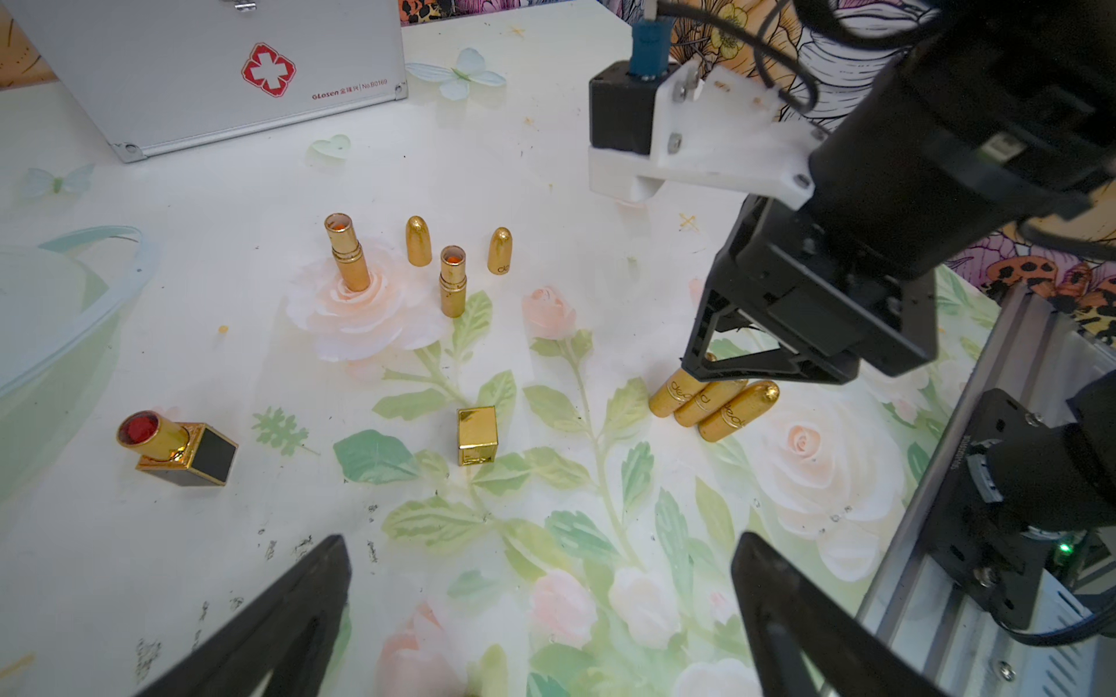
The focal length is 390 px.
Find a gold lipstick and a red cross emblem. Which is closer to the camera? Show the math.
Gold lipstick: pixel (339, 223), depth ≈ 26.5 cm
Red cross emblem: pixel (269, 68), depth ≈ 33.7 cm
Comparison: 26.5 < 33.7
Answer: gold lipstick
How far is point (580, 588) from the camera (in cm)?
23.2
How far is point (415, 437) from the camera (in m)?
0.26
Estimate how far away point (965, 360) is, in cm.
39.2
